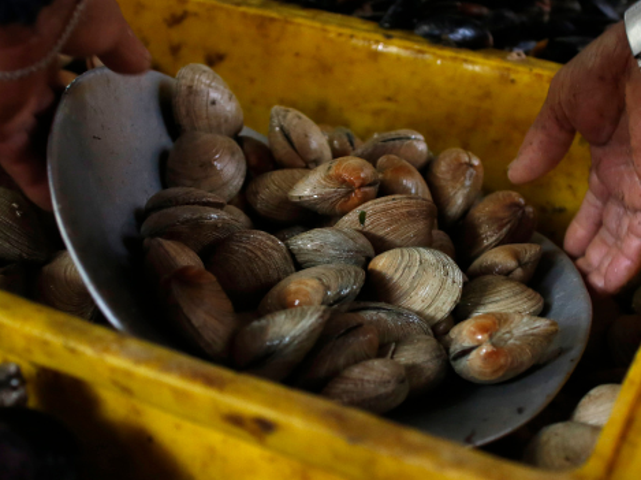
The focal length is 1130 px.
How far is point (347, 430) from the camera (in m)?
0.41
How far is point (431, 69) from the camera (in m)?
0.79
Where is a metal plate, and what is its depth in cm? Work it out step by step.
Position in the image: (118, 281)
Edges: (49, 152), (551, 394)
Size in pixels = sqrt((551 - 49)^2 + (394 - 152)^2) = 557 px
True size: about 28.3 cm
Depth = focal length * true size / size in pixels = 1130 * 28.3 / 557 = 57.4 cm
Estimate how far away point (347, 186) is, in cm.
64.3
